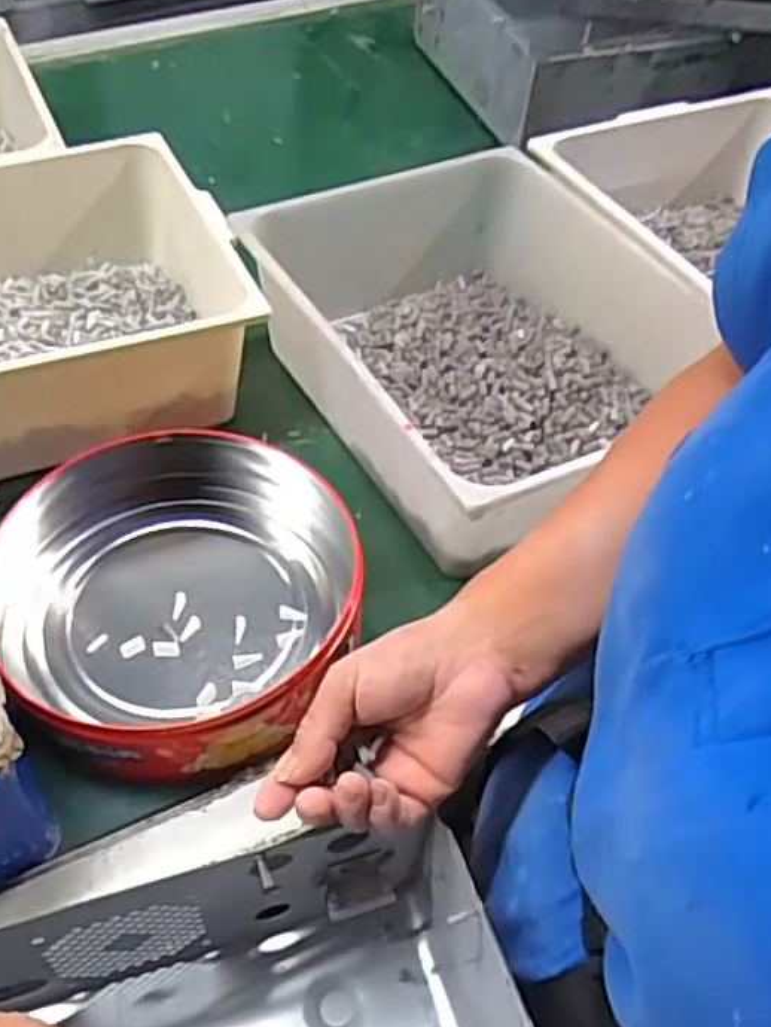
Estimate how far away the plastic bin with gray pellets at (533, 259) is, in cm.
69.2
